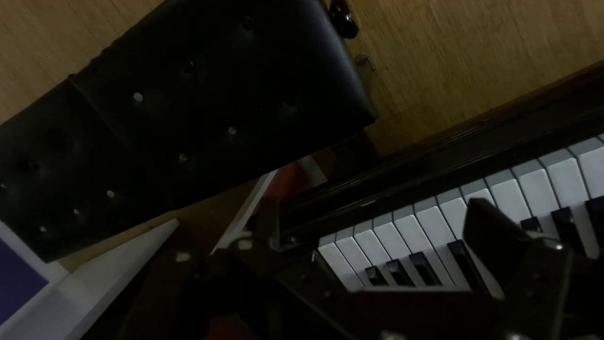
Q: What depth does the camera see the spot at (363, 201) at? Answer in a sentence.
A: It's roughly 37.3 centimeters from the lens.
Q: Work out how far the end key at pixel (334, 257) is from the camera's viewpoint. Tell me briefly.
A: Close to 39.3 centimeters.
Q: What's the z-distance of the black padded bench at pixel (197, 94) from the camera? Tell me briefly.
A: Looks like 63.5 centimeters.
